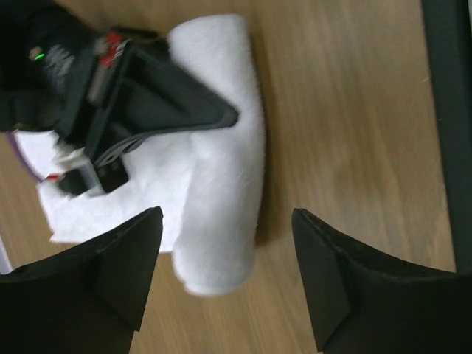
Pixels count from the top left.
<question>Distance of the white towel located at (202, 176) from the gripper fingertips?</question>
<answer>6.0 centimeters.</answer>
